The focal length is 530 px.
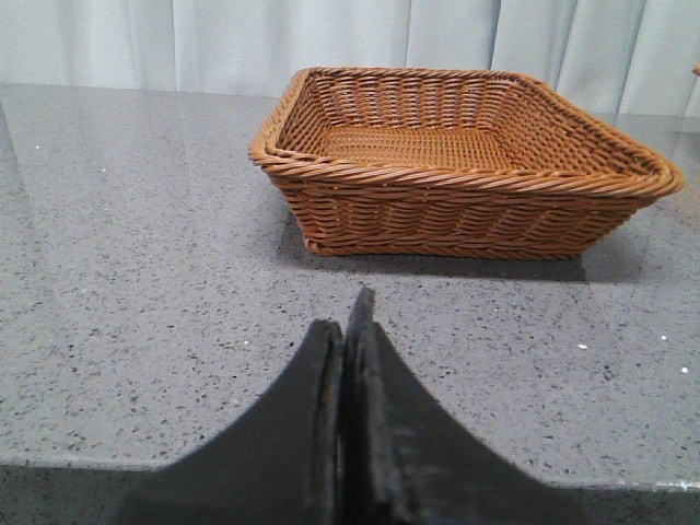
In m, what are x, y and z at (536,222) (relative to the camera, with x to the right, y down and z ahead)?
(0.104, -0.009, 0.301)

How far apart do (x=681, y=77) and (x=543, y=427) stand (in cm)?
71.2

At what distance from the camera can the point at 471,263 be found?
1.079 ft

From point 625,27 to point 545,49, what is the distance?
0.110m

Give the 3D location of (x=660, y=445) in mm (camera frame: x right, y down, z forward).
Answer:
(116, 78, 203)

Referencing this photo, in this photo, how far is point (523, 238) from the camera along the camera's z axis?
31.4 cm

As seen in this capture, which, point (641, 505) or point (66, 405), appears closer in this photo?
point (641, 505)

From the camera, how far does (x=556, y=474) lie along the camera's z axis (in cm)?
18.9

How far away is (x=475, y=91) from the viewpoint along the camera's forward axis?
569 mm

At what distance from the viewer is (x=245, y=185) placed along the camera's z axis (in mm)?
432

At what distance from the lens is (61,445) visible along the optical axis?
0.626ft

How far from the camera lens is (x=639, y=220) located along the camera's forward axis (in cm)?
40.5

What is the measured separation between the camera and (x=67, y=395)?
0.698 ft

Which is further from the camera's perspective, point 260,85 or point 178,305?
point 260,85

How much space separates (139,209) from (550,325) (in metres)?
0.280

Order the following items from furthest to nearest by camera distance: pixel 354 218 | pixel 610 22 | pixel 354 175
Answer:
pixel 610 22
pixel 354 218
pixel 354 175

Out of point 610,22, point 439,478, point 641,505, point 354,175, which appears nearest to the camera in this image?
point 439,478

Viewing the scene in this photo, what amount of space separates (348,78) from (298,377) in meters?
0.512

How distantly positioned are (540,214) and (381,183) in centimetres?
9.3

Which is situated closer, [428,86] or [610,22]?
[428,86]

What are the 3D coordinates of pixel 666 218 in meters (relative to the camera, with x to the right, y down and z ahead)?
(0.240, -0.015, 0.411)

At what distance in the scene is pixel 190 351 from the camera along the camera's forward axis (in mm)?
240

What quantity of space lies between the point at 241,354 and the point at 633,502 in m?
0.161
